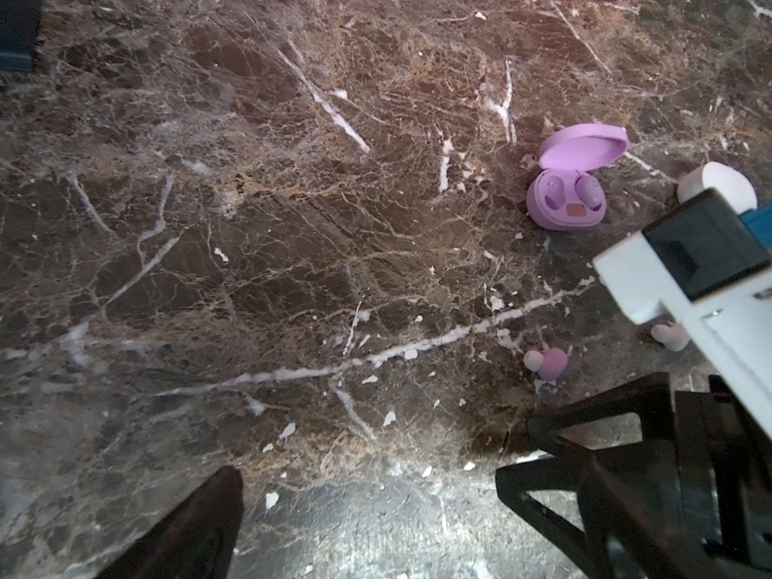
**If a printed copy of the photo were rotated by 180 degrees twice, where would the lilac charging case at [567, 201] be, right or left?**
right

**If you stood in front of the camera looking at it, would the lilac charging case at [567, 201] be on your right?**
no

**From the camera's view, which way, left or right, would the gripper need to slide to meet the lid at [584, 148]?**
right

